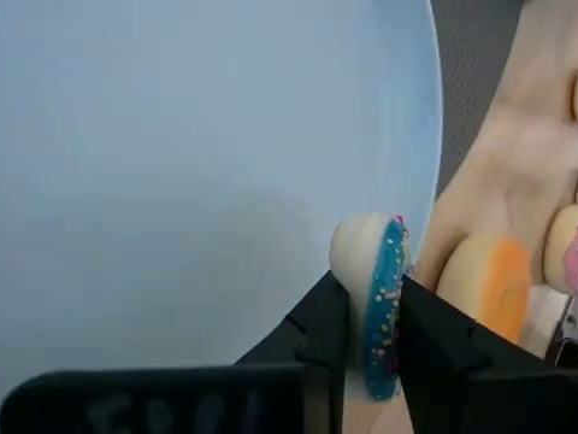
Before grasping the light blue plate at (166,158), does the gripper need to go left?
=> yes
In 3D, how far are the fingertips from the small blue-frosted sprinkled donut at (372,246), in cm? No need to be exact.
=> 3 centimetres
